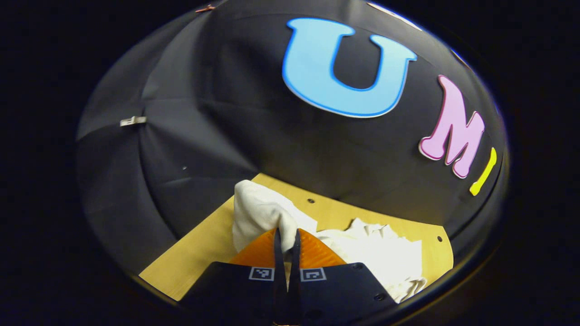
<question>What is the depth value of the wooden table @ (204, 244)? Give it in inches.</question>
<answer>about 9.5 inches</answer>
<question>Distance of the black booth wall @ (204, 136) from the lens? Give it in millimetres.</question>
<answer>about 422 millimetres</answer>
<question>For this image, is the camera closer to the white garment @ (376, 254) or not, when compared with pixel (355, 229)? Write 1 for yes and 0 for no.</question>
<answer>1</answer>
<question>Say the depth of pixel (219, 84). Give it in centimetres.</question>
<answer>about 33.3 centimetres</answer>
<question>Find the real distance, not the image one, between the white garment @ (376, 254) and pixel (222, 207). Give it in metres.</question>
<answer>about 0.461 metres</answer>
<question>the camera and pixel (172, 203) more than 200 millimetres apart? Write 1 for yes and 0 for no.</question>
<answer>1</answer>
